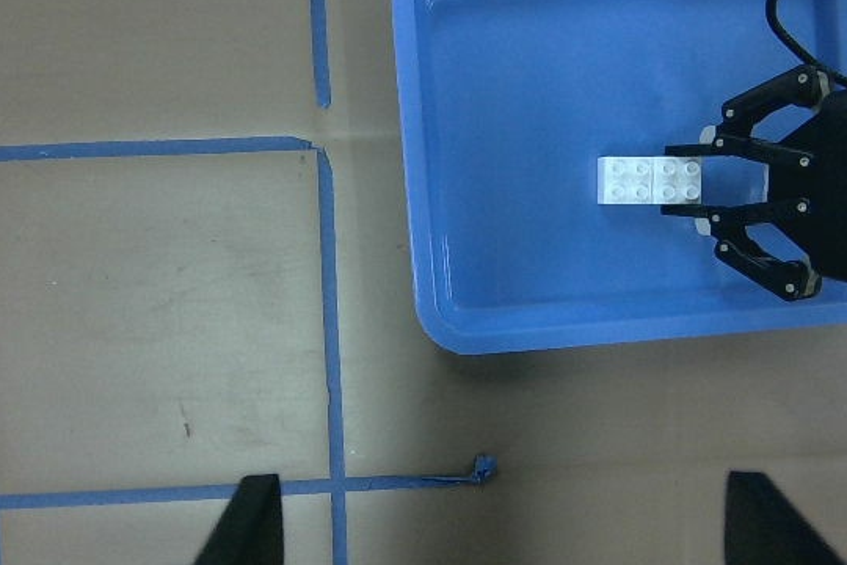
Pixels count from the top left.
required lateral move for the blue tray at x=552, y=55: right
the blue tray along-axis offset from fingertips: 14.1 inches
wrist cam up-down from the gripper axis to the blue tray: up 5.2 inches
